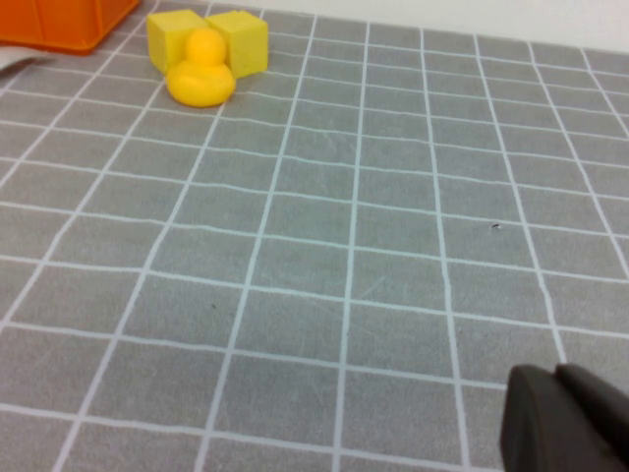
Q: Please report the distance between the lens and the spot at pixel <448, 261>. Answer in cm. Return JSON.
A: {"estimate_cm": 31.7}
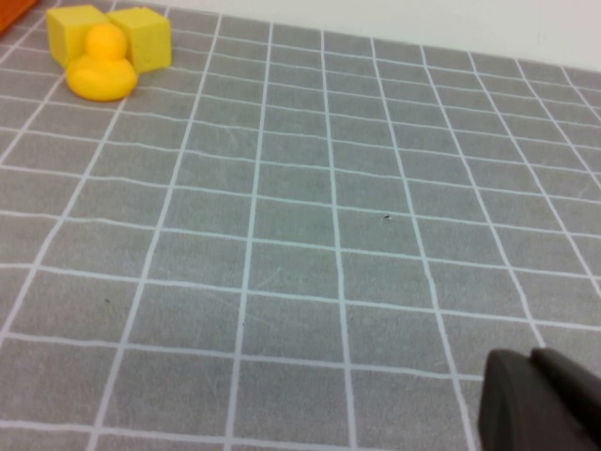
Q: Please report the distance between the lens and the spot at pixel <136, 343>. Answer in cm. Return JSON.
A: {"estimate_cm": 24.8}
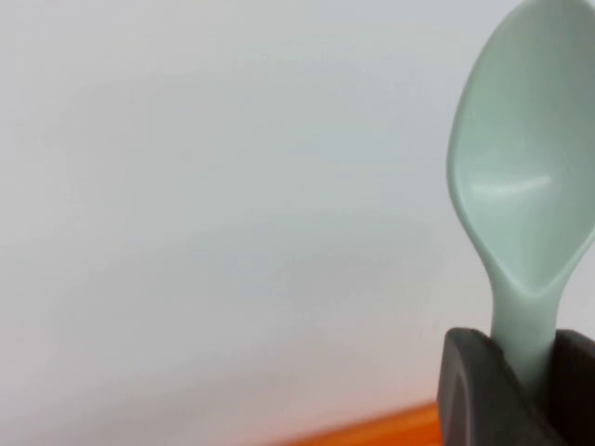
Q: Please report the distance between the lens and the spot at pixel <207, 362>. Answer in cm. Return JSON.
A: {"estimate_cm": 29.0}
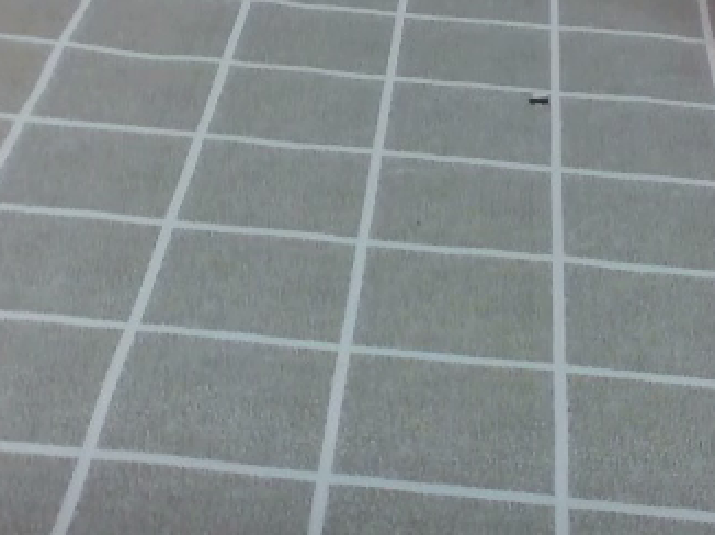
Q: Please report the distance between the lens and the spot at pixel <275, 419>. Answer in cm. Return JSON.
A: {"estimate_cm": 29.0}
